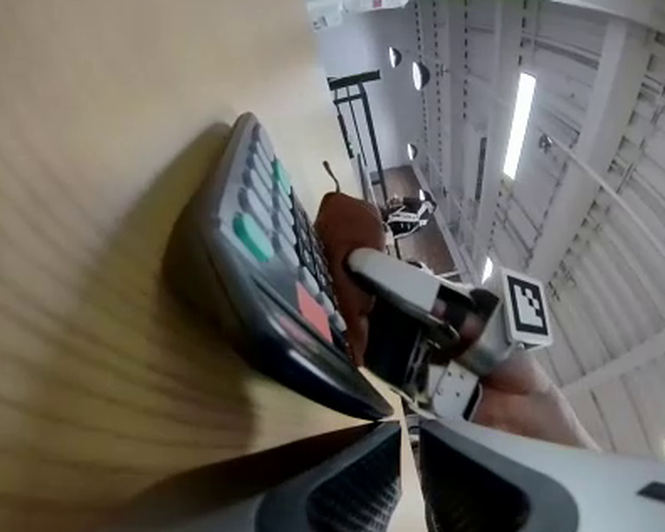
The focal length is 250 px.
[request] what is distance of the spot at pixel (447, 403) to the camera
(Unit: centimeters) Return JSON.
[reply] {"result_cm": 15.0}
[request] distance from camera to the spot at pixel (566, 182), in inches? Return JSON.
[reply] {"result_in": 67.8}
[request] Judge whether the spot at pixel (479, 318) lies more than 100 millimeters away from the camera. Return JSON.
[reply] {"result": true}
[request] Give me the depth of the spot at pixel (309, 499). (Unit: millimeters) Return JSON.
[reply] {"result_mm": 57}
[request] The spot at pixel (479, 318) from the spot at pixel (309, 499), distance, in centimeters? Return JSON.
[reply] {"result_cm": 15.7}
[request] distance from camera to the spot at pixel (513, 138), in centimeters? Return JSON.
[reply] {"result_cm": 212.8}
